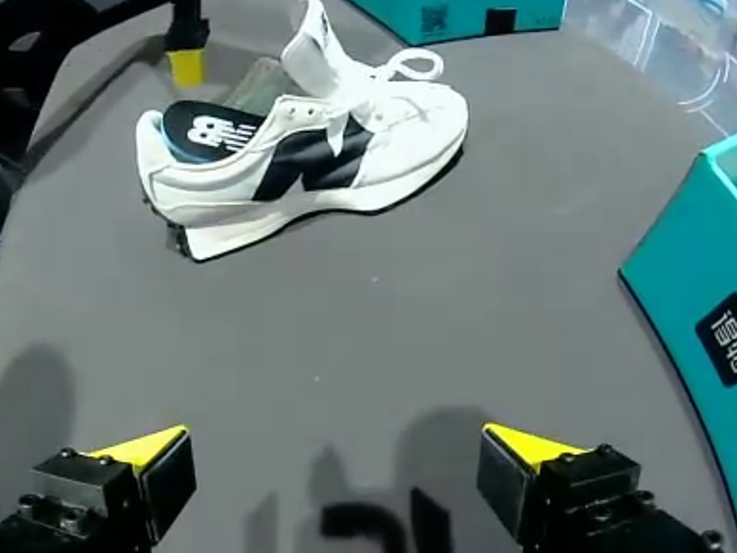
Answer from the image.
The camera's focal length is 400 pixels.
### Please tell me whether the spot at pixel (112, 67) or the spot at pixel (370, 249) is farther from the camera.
spot at pixel (112, 67)

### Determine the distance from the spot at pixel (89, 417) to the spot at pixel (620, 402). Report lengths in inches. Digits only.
16.2

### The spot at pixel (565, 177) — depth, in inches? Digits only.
14.0

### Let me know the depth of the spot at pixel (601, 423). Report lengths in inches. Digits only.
9.4

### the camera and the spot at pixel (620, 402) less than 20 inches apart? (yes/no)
Yes

